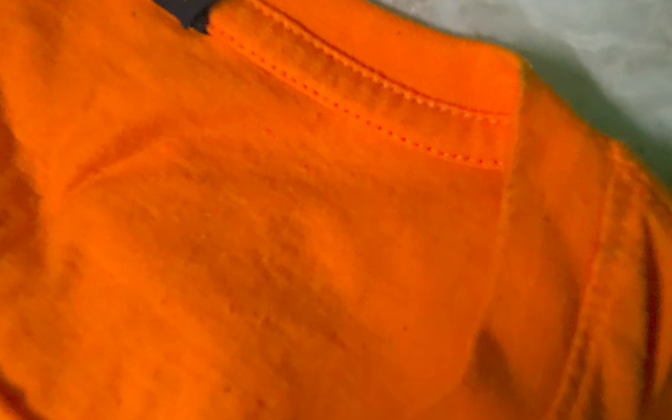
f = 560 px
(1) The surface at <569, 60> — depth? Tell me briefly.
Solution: The surface at <569, 60> appears at a camera distance of 4.3 in.
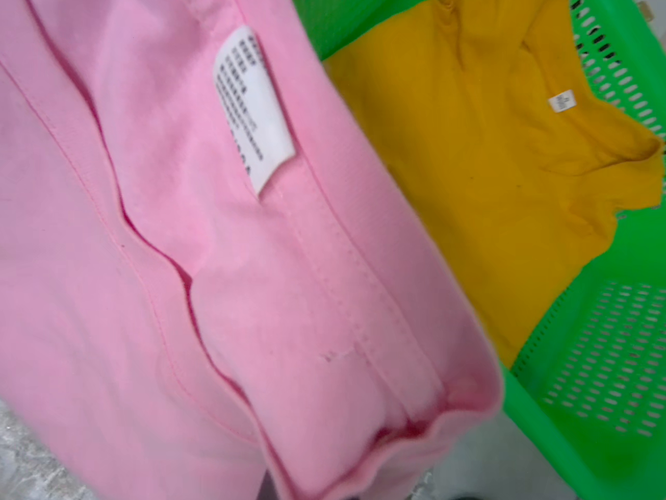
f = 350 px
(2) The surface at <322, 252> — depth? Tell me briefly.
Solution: The surface at <322, 252> appears at a camera distance of 3.2 in.
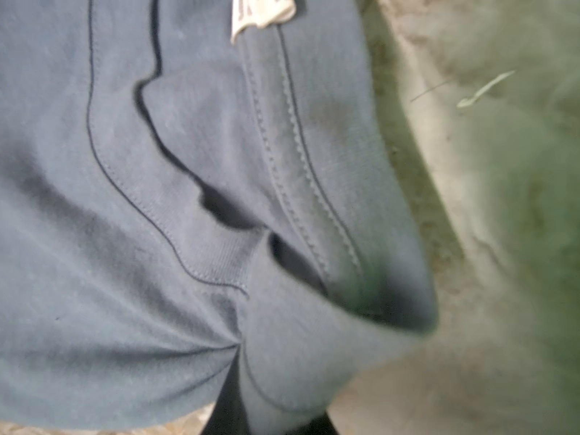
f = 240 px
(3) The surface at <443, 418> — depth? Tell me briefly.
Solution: The surface at <443, 418> appears at a camera distance of 4.0 in.
